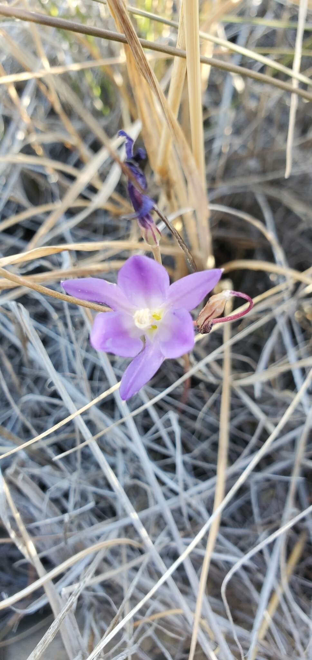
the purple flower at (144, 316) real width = 32 mm
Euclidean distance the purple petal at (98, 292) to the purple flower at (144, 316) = 12 mm
